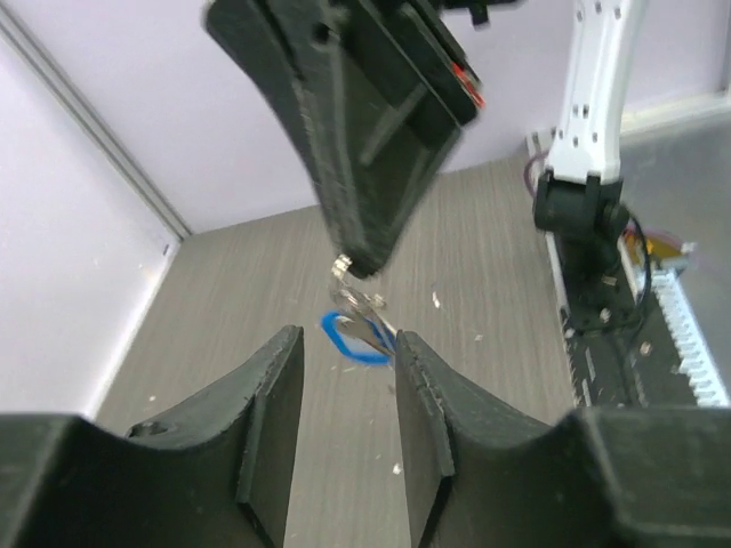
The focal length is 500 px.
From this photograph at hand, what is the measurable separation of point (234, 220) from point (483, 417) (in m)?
1.015

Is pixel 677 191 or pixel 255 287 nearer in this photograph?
pixel 677 191

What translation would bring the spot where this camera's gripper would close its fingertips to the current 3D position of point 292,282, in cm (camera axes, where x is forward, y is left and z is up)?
(66.2, 11.4, 0.5)

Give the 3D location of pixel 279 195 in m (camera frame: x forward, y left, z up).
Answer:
(0.972, 0.170, 0.154)

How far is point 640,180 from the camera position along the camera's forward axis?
2.223ft

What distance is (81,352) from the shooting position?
804 millimetres

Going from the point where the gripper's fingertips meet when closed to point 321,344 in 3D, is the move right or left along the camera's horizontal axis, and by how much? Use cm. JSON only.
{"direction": "left", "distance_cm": 5.7}

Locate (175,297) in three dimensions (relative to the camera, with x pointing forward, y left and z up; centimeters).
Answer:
(90.5, 35.3, -4.3)

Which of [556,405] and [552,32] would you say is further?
[552,32]

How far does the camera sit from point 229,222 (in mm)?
1047

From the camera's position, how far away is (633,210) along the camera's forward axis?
2.127ft

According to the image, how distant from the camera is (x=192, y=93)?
831 mm

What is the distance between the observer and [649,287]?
549 millimetres

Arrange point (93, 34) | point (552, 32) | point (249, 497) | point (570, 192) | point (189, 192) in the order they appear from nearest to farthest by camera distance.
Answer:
point (249, 497), point (570, 192), point (552, 32), point (93, 34), point (189, 192)

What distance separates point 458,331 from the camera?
621 mm

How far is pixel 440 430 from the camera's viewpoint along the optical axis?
0.248ft

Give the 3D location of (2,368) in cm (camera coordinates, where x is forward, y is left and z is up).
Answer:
(68.3, 51.6, -13.4)

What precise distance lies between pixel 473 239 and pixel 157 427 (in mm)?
679

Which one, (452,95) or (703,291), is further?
(703,291)

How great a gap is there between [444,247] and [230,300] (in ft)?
1.226

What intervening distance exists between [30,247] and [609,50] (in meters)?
0.819

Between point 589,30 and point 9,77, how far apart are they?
0.838 meters

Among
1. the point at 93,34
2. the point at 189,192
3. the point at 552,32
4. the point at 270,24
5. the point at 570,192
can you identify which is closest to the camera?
the point at 270,24

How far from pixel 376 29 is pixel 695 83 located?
0.765 metres

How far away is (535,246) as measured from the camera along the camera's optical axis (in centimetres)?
67.0

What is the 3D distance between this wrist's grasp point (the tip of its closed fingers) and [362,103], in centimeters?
8.4

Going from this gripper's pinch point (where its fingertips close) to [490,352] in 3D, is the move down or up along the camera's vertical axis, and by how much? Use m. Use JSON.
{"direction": "down", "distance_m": 0.074}
